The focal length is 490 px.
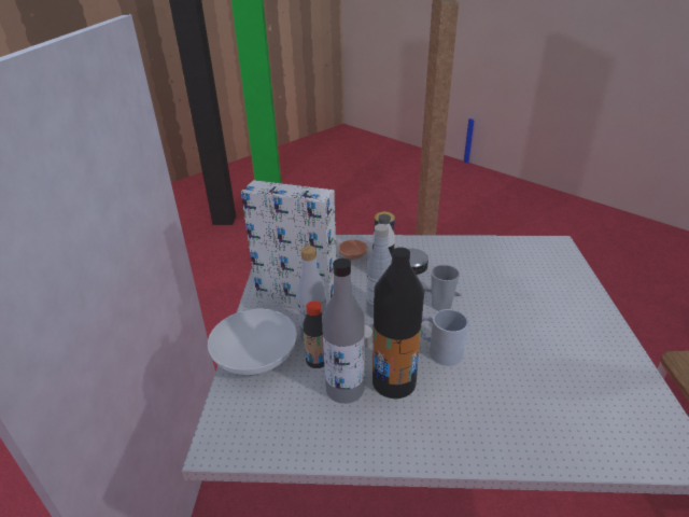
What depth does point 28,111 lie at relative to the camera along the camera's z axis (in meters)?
0.815

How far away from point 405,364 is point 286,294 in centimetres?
37.8

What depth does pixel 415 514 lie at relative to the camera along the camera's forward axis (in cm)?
158.5

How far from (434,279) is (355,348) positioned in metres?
0.329

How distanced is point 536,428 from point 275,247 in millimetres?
638

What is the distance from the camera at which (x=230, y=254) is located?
2884 millimetres

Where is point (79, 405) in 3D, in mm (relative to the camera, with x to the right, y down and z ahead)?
(-523, 289, 965)

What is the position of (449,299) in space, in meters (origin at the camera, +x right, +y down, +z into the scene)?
(0.245, 0.097, 1.142)

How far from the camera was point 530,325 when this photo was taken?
111.7 centimetres

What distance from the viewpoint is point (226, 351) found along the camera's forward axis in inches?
41.40

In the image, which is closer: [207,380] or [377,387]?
[377,387]

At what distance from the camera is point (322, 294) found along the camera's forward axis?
101.4 centimetres

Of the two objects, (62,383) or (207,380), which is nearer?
(62,383)

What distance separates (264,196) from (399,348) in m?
0.424

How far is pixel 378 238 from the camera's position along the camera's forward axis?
1.041m

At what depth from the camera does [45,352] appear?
2.833ft

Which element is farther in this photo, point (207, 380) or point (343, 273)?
point (207, 380)
